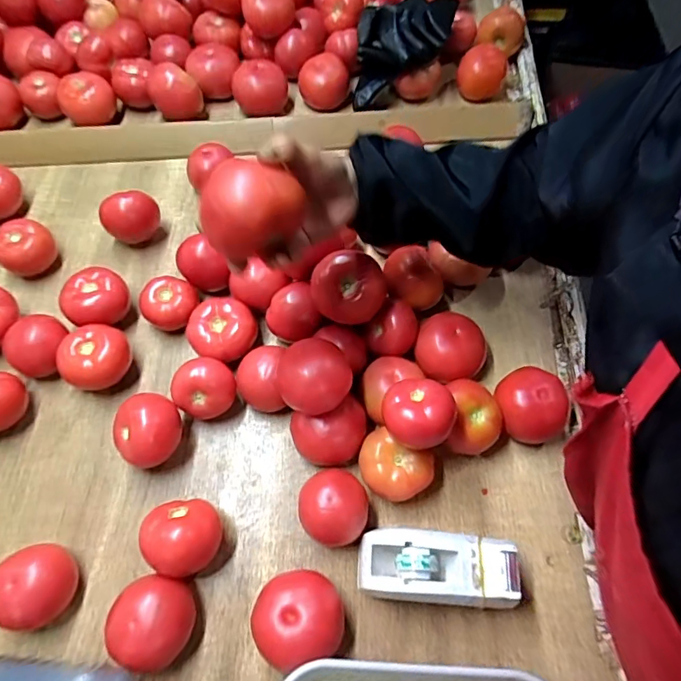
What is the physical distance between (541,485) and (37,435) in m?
0.57

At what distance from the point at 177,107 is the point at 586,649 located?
0.87m

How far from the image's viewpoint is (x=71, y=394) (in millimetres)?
569

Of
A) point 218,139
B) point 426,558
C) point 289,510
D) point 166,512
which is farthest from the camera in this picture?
point 218,139

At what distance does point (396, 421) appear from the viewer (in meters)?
0.45

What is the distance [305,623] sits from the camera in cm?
40.6

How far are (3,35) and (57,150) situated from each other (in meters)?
0.28

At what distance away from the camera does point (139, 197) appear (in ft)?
2.04

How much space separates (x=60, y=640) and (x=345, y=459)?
0.32 m

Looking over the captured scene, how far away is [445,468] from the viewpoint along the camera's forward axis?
20.42 inches

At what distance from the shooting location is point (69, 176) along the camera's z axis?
2.382 ft

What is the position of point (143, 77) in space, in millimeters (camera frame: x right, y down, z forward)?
(-306, -408, 745)

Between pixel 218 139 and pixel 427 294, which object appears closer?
pixel 427 294

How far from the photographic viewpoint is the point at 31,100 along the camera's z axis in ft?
2.49

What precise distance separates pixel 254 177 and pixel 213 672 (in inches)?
17.36

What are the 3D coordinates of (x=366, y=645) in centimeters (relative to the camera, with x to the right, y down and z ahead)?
(2.5, 28.4, 44.6)

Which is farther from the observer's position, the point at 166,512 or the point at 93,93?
the point at 93,93

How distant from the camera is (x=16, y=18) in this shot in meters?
0.82

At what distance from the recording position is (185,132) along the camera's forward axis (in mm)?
718

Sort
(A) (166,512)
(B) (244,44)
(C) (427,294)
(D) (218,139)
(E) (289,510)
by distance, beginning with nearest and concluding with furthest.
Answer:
(A) (166,512), (E) (289,510), (C) (427,294), (D) (218,139), (B) (244,44)

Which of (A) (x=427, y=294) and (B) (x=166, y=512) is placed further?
(A) (x=427, y=294)

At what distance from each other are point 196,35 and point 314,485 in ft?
2.34

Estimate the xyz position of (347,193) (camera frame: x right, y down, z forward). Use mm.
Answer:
(6, -127, 415)
